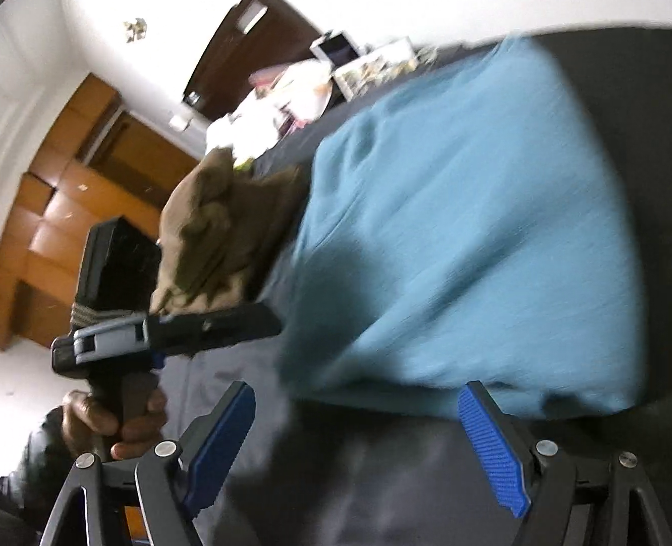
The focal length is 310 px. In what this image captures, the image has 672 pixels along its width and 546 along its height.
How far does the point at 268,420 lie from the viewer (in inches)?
9.67

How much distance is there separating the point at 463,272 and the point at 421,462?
10.6cm

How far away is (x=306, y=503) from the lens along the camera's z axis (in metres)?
0.17

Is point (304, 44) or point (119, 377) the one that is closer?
point (119, 377)

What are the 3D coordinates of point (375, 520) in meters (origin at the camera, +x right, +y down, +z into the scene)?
(0.021, 0.143, 0.139)

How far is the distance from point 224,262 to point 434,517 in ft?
1.16

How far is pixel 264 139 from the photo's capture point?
1.31 m

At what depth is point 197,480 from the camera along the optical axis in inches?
2.45

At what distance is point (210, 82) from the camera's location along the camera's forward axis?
5.270ft

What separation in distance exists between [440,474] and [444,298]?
95mm

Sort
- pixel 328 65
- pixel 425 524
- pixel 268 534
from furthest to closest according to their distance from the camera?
pixel 328 65 > pixel 268 534 > pixel 425 524

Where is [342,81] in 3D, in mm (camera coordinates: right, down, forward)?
(11, -583, 820)

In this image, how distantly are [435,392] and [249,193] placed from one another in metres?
0.34

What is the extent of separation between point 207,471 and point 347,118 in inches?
17.93

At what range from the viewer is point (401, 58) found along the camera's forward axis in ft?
2.19

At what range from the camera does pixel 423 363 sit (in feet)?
0.46

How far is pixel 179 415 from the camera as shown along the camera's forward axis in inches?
14.35

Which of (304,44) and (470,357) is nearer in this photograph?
(470,357)

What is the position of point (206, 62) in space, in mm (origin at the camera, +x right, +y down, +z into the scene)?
(-774, -1254, 1419)

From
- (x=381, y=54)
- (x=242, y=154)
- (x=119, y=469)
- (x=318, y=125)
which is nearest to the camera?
(x=119, y=469)

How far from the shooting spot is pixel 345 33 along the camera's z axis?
0.75 metres

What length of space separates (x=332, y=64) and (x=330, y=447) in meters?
1.11

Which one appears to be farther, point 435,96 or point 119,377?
point 435,96
